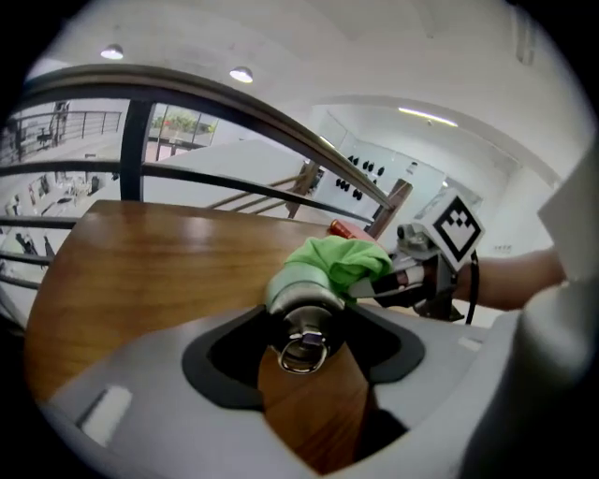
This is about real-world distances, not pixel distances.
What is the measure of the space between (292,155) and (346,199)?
2177 mm

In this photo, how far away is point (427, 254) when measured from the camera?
0.120 meters

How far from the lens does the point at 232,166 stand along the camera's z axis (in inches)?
58.54

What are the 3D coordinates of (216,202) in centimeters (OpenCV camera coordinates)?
(-109.0, -45.8, 159.3)

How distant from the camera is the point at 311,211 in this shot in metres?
3.472

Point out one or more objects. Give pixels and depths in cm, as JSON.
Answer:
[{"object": "cloth", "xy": [340, 260], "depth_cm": 15.2}]

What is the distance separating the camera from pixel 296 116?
2525 mm

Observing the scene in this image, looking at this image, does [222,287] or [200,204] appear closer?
[222,287]

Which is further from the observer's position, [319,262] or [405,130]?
[405,130]

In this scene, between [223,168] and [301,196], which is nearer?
[301,196]

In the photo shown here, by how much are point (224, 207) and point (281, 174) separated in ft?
3.067

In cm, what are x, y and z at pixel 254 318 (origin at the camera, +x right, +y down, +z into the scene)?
(-3.3, 5.5, 8.6)

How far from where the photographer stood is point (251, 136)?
391.3 cm

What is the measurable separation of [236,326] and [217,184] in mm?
398

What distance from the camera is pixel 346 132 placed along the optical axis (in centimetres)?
304.0

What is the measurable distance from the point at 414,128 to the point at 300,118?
2.611 m

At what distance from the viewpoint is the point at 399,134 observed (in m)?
2.484

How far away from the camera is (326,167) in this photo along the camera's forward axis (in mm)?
515
